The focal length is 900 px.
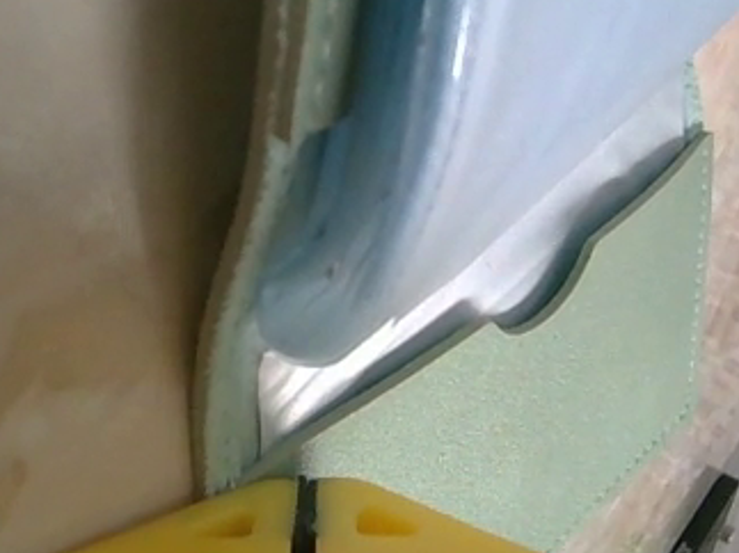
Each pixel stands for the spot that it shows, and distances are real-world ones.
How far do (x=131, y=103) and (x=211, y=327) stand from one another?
0.077 feet

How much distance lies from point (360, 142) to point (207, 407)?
0.028 m

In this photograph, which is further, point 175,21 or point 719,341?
point 719,341

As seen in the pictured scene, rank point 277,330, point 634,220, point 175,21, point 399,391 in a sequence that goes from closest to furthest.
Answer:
point 175,21 → point 277,330 → point 399,391 → point 634,220

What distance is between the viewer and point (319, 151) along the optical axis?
0.073 metres

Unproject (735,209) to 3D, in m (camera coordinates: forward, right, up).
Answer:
(0.258, 0.101, 0.019)

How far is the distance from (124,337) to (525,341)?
7.6 cm

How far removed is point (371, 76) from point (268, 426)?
4.0 centimetres

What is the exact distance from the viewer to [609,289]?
0.154 meters

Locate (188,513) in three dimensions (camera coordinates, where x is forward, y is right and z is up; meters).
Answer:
(0.081, -0.016, -0.021)

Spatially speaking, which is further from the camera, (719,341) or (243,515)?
(719,341)

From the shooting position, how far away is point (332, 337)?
0.083m

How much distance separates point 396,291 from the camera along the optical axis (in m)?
0.081

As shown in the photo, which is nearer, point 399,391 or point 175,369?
point 175,369

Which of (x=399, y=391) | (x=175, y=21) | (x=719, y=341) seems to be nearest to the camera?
(x=175, y=21)

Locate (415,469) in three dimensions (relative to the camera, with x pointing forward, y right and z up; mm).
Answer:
(122, 6, -25)

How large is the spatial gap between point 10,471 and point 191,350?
1.9 centimetres

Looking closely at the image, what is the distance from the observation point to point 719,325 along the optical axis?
31.3 cm

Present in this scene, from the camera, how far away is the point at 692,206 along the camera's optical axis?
17.5 cm

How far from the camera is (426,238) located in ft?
0.264

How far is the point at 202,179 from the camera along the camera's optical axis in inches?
2.78

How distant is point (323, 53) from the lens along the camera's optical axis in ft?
0.216

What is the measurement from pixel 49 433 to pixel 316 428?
37 mm
